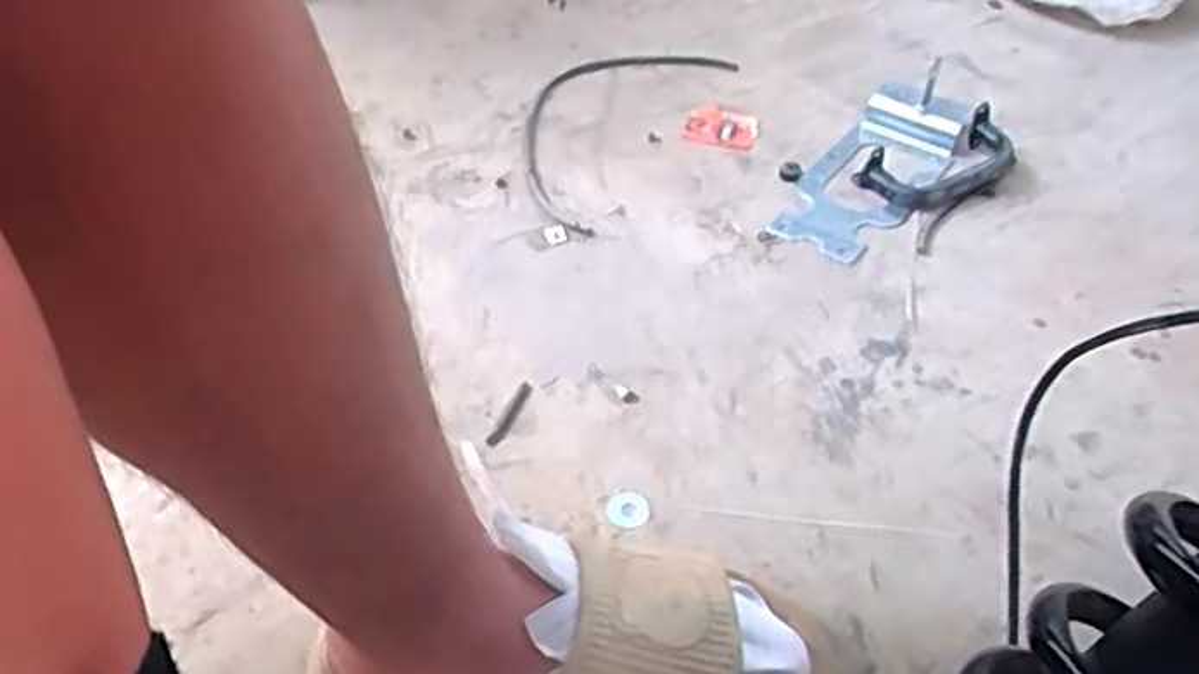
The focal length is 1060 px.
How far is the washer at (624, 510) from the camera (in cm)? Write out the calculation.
Endpoints: (604, 510), (650, 510)
Actual size ≈ 3.1 cm
Apparent size = 650 − 604 = 46 px
Distance = focal length × actual size ÷ apparent size = 1060 × 3.1 ÷ 46 = 71.4 cm
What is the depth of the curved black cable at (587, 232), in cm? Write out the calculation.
Endpoints: (704, 56), (557, 224)
Actual size ≈ 21.7 cm
Apparent size = √((704 − 557)² + (224 − 56)²) = 223 px
Distance = focal length × actual size ÷ apparent size = 1060 × 21.7 ÷ 223 = 103.1 cm
